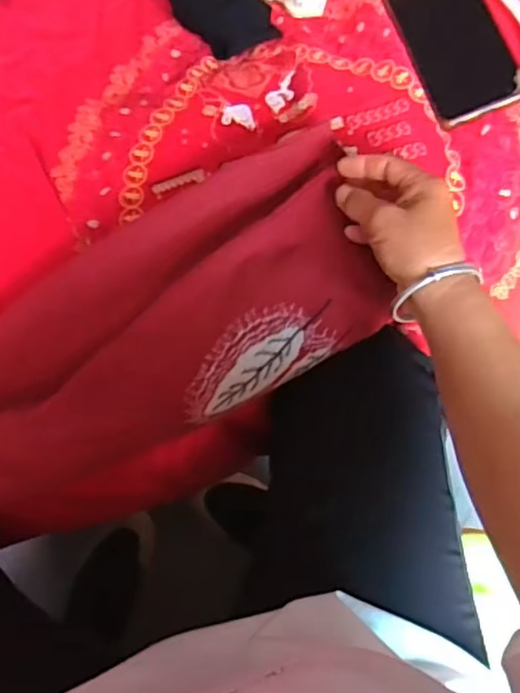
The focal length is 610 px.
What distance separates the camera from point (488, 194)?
0.507 meters

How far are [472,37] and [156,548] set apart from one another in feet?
2.373

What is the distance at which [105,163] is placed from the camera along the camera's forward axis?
21.04 inches

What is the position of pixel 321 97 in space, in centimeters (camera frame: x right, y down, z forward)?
(5.3, -21.5, 54.4)

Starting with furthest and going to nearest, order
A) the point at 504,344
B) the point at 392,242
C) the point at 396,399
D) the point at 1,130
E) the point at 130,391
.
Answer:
the point at 1,130
the point at 396,399
the point at 130,391
the point at 392,242
the point at 504,344

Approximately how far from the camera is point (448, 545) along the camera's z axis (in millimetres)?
467

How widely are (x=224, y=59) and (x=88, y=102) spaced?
13.3cm

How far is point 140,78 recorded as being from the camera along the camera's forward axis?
0.585m

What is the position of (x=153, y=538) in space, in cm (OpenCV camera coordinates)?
(-15.6, 28.0, 87.7)

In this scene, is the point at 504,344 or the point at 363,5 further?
the point at 363,5

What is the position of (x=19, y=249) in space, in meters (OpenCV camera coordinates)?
(-0.196, -0.079, 0.501)

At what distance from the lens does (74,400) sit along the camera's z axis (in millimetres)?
439

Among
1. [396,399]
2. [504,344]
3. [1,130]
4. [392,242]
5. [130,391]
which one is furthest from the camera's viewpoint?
[1,130]

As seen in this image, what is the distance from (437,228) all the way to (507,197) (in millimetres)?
138

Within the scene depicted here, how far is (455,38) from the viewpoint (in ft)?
1.826

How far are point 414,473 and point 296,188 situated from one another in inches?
9.66

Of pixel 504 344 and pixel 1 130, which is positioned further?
pixel 1 130

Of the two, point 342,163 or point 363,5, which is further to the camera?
point 363,5

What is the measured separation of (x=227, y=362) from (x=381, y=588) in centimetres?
21.9

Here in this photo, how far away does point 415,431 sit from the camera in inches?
19.55

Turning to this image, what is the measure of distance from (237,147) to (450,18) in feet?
0.742

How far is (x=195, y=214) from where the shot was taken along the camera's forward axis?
478 mm

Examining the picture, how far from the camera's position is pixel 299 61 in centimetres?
56.2
